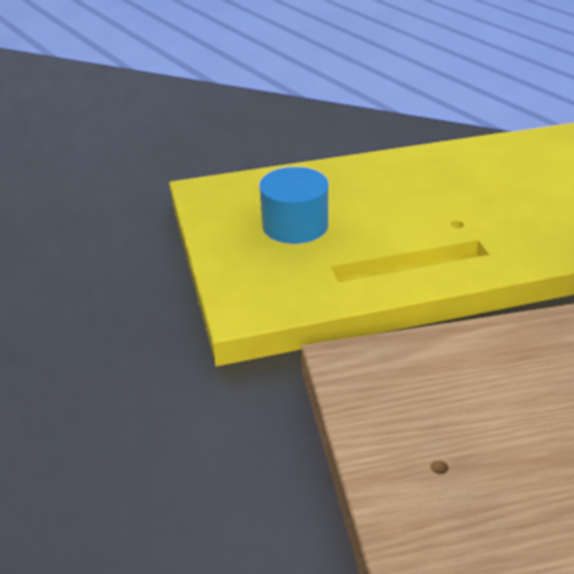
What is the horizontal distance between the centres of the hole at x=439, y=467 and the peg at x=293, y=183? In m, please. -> 0.113 meters
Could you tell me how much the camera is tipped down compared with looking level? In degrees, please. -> 38°
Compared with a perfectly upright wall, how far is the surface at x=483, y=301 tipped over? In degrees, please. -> 0°
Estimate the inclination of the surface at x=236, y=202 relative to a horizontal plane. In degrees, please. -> 0°
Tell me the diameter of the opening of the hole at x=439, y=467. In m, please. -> 0.004 meters
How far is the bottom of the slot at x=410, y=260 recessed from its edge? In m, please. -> 0.005 meters
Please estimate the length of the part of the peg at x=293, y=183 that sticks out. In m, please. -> 0.016 meters
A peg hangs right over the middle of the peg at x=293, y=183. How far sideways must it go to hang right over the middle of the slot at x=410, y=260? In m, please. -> 0.043 meters
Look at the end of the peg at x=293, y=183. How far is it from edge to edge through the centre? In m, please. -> 0.023 meters
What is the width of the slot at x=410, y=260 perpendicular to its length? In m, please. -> 0.009 meters
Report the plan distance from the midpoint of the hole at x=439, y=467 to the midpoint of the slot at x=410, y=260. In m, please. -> 0.086 meters
